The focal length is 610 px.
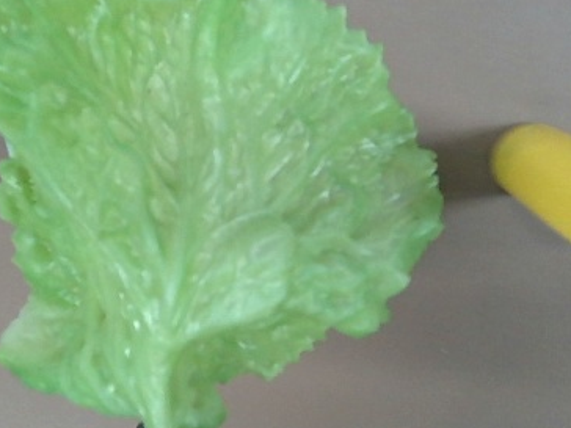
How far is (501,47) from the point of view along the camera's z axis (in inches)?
15.46

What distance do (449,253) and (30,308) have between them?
341mm

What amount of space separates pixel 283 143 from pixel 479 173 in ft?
1.014

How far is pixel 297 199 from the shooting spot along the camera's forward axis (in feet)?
0.458

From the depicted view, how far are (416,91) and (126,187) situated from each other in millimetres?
300

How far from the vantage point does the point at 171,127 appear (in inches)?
5.23

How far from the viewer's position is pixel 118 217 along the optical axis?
0.436 feet

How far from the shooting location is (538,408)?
18.99 inches

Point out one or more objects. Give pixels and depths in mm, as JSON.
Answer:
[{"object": "leaf", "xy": [195, 174], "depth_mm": 134}]

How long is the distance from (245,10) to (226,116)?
23 mm

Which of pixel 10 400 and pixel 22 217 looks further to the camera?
pixel 10 400

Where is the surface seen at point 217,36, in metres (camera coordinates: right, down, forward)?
(-0.015, -0.038, 0.132)

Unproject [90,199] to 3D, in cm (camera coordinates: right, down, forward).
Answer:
(-4.3, -0.3, 13.1)

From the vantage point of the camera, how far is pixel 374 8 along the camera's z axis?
381 mm

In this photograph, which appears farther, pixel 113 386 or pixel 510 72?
pixel 510 72

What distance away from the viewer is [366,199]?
14.3 centimetres

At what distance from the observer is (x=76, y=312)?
14.2 centimetres

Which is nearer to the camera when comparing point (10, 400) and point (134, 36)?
point (134, 36)
